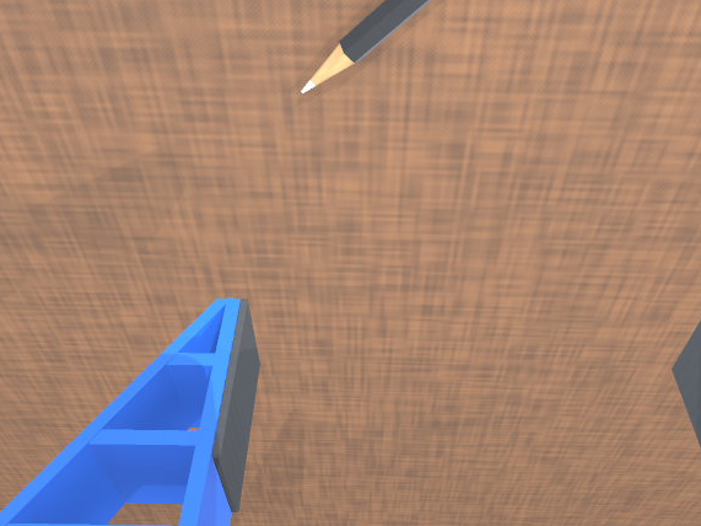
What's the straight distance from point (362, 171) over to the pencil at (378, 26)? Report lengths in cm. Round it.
6 centimetres
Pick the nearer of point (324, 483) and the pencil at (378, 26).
the pencil at (378, 26)
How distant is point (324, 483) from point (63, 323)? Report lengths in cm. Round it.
22 centimetres
